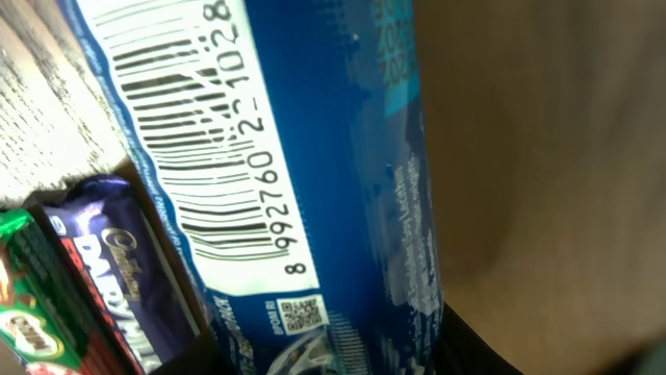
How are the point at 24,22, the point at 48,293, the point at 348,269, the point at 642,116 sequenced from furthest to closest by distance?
the point at 642,116
the point at 48,293
the point at 24,22
the point at 348,269

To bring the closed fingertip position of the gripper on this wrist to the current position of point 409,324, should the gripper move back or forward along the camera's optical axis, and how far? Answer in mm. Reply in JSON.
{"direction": "back", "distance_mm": 29}

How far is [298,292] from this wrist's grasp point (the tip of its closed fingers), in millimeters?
39

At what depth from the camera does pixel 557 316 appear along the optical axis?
21.7 centimetres

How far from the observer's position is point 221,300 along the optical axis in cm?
6.3

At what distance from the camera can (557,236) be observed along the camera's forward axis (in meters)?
0.195

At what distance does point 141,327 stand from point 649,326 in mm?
320

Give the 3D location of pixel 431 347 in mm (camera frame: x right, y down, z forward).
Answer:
(20, 33, 70)

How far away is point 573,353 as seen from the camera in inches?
9.15

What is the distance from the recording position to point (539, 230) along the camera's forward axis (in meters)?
0.191

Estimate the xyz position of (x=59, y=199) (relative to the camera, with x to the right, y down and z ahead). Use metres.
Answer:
(-0.120, 0.005, 0.145)

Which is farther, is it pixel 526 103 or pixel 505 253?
pixel 505 253

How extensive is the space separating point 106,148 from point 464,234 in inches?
7.04

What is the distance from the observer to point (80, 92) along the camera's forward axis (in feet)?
0.443

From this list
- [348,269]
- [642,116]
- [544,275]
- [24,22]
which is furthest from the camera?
[544,275]

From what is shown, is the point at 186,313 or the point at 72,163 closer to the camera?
the point at 72,163

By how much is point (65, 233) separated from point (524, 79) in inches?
8.39

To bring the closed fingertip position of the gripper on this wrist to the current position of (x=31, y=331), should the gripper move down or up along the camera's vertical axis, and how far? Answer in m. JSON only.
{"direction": "down", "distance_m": 0.028}

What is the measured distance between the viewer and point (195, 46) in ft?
0.159

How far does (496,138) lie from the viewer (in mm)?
168

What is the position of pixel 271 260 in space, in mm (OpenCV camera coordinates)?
(-11, 13, 58)

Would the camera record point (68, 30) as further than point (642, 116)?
No

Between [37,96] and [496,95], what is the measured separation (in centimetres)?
19.8

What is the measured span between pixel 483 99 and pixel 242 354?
14.9 cm

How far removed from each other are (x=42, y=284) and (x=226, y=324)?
0.435 feet

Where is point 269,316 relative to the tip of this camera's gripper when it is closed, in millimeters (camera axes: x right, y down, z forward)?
(-11, -10, -34)

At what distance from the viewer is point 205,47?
4.8 centimetres
